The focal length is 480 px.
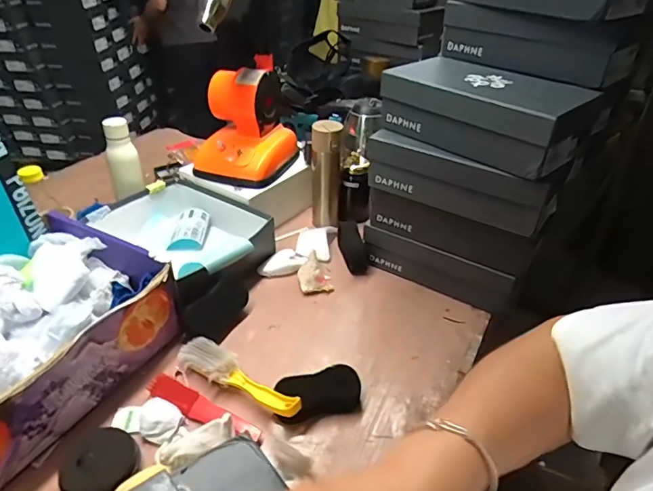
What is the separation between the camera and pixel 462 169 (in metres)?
0.737

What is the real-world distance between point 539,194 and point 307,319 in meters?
0.425

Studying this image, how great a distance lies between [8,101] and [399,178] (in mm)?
2252

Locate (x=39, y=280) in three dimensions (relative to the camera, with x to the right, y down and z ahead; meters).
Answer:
(-0.453, 0.055, 0.753)

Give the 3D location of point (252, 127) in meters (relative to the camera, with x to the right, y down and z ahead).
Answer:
(-0.158, -0.250, 1.015)

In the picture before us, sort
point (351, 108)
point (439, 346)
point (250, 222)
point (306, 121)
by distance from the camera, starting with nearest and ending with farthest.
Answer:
point (439, 346), point (250, 222), point (351, 108), point (306, 121)

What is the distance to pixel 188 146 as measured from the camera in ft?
3.849

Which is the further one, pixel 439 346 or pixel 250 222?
pixel 250 222

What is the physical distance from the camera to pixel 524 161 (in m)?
0.671

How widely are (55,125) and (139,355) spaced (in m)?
2.009

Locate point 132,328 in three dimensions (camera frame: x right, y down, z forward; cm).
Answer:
(-28.5, 12.2, 70.0)

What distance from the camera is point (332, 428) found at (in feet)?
2.188

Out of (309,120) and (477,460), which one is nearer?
(477,460)

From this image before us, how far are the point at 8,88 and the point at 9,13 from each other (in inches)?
13.72

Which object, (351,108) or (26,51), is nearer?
(351,108)

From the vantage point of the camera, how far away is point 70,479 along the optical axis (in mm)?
572

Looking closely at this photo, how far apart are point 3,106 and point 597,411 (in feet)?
8.856

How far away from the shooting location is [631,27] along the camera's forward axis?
2.388 ft

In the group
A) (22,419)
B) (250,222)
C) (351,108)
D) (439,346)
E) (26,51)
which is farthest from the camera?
(26,51)

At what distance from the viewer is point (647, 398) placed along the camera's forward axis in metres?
0.272

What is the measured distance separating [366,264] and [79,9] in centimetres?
187.8

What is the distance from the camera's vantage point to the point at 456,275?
85.8cm

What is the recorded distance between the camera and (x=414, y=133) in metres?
0.782
